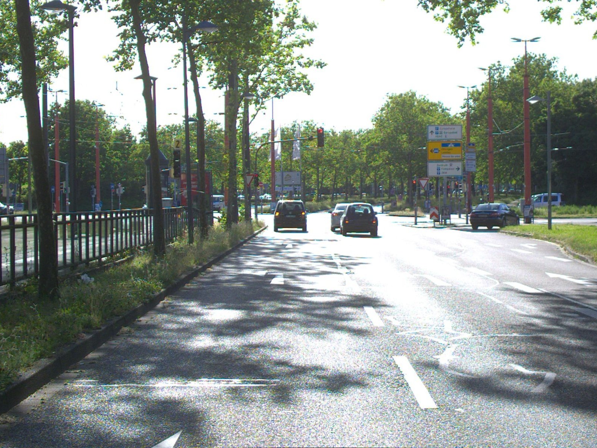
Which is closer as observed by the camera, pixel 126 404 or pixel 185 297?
pixel 126 404

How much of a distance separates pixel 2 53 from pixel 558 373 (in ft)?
177

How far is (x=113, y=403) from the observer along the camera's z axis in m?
9.73

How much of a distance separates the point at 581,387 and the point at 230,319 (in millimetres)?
6742

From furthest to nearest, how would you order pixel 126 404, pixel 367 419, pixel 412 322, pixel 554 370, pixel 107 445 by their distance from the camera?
pixel 412 322
pixel 554 370
pixel 126 404
pixel 367 419
pixel 107 445

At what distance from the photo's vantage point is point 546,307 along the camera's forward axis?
745 inches

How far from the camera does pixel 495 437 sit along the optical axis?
846 centimetres

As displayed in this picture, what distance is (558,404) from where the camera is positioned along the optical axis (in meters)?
9.82

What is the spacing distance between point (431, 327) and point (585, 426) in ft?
22.6

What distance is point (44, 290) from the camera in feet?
53.7

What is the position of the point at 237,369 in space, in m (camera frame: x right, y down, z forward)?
(-0.55, 1.32, 11.67)

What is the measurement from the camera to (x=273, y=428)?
346 inches

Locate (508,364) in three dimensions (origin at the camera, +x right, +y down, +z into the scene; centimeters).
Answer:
(199, 132, 1210)

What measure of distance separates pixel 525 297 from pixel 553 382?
978 cm

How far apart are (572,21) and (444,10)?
449 centimetres

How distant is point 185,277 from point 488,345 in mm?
9545

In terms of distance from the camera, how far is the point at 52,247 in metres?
18.3

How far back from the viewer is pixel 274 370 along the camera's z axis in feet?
38.4

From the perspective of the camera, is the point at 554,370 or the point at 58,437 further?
the point at 554,370

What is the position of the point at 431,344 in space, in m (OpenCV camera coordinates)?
(1.43, 1.30, 13.82)

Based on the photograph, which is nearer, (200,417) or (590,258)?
(200,417)

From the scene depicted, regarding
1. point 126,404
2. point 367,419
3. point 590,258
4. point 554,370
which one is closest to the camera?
point 367,419

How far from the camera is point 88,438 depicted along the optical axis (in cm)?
837
